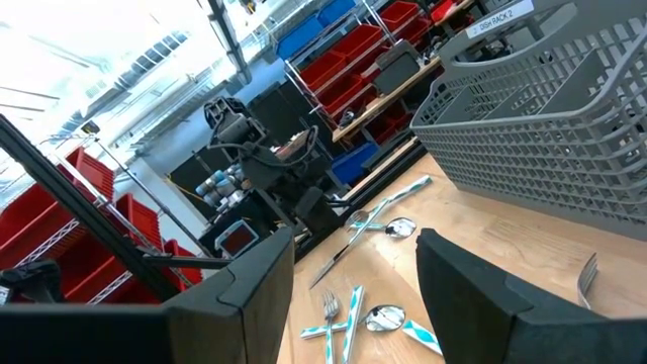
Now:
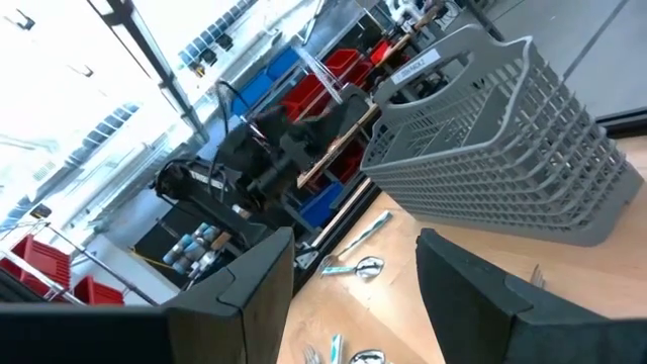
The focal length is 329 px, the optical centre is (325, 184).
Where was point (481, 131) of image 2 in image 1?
[566, 100]
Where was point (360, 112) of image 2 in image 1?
[409, 72]
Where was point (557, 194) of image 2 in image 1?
[642, 182]
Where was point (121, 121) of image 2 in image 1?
[169, 50]
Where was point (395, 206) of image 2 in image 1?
[437, 172]
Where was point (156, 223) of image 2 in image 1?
[191, 156]
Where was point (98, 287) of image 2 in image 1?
[137, 205]
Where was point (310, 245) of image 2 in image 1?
[341, 198]
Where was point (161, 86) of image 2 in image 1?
[211, 18]
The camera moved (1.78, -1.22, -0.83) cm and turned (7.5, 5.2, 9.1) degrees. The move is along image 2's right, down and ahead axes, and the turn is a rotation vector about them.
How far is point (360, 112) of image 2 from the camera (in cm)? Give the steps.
In image 1: (409, 72)
Lens distortion: small
With the camera's turn undone = (409, 72) rotated by (-7.5, -5.2, -9.1) degrees = (361, 111)
Parallax in x = 361 - 360 = 1 px, too small to triangulate
Depth by eye ≈ 333.9 cm
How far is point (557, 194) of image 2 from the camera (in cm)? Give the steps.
In image 1: (642, 182)
Lens distortion: small
With the camera's turn undone = (642, 182) rotated by (-7.5, -5.2, -9.1) degrees = (588, 179)
Parallax in x = 588 - 557 = 31 px
Pixels from centre = 588 - 325 = 263 px
Depth = (focal length · move right - pixels from centre · move ahead) / parallax = (329 · 1.78 - 263 · (-0.83)) / 31 = (585.62 - (-218.29)) / 31 = 803.91 / 31 = 25.9 cm
